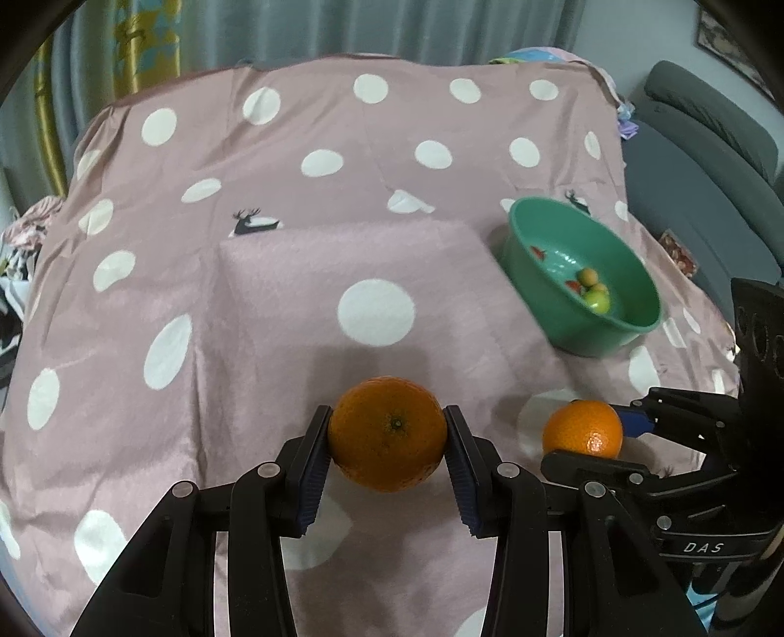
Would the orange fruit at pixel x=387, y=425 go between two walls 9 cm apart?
yes
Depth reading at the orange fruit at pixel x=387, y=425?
Depth: 9.2 cm.
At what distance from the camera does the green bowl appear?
It's about 34.4 cm away.
